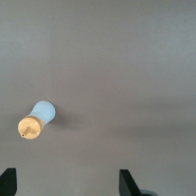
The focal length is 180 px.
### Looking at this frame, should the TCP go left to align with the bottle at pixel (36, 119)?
Yes

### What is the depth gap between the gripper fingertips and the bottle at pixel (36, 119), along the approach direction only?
24.7 cm

